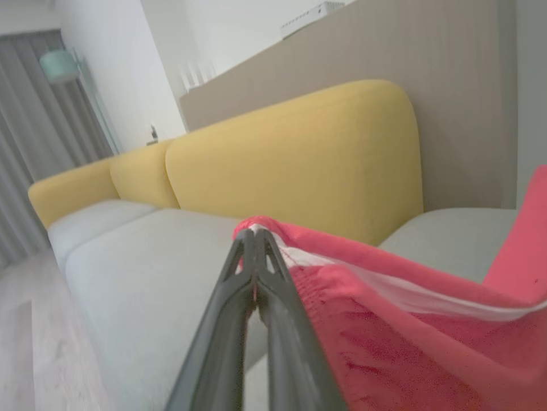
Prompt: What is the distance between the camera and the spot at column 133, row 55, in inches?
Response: 72.7 in

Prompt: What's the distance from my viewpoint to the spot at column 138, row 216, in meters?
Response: 1.438 m

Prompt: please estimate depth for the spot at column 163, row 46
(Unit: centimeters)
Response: 163.3 cm

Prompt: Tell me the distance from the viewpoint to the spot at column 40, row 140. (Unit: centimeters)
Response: 273.7 cm

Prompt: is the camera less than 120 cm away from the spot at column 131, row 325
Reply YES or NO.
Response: YES

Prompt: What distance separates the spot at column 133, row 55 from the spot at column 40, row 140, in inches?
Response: 70.2 in

